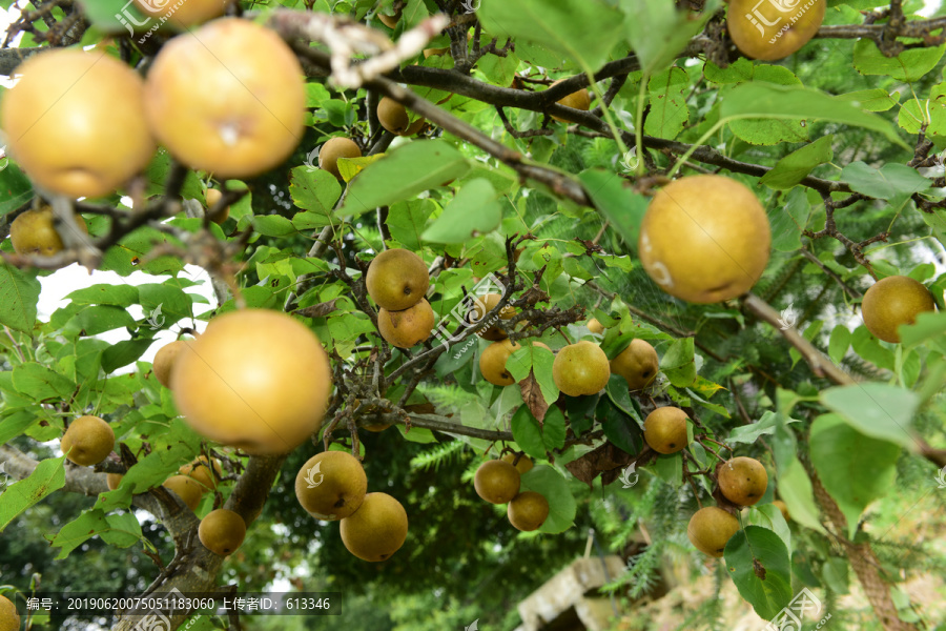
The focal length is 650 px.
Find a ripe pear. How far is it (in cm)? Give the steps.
Location: (226, 99)
Edge pixels: (150, 67), (302, 130)
Span in pixels = sqrt((302 - 150)^2 + (130 - 67)^2) = 165 px
Actual span: about 3.9 cm
Depth = focal length * actual span / span in pixels = 650 * 3.9 / 165 = 15.4 cm
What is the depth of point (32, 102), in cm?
16.1
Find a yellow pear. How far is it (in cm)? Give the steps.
Location: (253, 381)
Edge pixels: (171, 377), (331, 387)
Span in pixels = sqrt((331 - 171)^2 + (387 - 377)^2) = 160 px
Actual span: about 4.2 cm
Depth = focal length * actual span / span in pixels = 650 * 4.2 / 160 = 17.1 cm
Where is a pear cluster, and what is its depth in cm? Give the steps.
Location: (351, 505)
Edge pixels: (306, 462), (398, 549)
Span in pixels = sqrt((398 - 306)^2 + (549 - 462)^2) = 127 px
Actual span: about 7.4 cm
Depth = focal length * actual span / span in pixels = 650 * 7.4 / 127 = 37.9 cm
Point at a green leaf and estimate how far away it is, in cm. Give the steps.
Location: (801, 107)
Edge pixels: (727, 95), (908, 147)
Span in pixels = sqrt((908 - 727)^2 + (147 - 95)^2) = 188 px
Actual span: about 5.8 cm
Depth = focal length * actual span / span in pixels = 650 * 5.8 / 188 = 20.1 cm
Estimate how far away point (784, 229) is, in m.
0.391
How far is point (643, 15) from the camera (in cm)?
20.4
